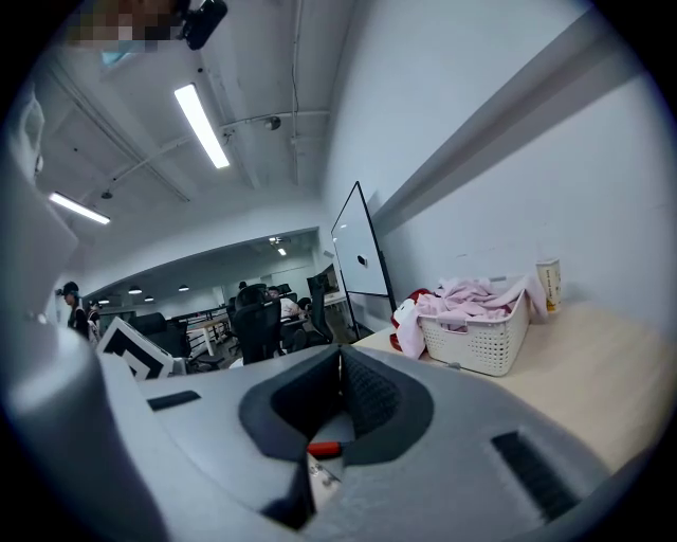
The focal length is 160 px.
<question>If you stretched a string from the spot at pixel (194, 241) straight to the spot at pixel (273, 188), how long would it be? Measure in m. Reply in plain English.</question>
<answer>The distance from the spot at pixel (194, 241) to the spot at pixel (273, 188) is 1.87m.</answer>
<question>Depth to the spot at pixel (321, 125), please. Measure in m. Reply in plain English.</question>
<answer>From where the picture was taken, the spot at pixel (321, 125) is about 1.71m away.</answer>
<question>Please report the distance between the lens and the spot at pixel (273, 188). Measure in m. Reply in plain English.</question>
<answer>The camera is separated from the spot at pixel (273, 188) by 2.86m.</answer>
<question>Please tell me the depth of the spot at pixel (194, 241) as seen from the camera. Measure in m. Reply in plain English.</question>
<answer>Looking through the camera, the spot at pixel (194, 241) is about 2.40m away.</answer>
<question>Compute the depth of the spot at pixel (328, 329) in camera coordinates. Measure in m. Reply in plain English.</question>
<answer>From the lens, the spot at pixel (328, 329) is about 1.71m away.</answer>
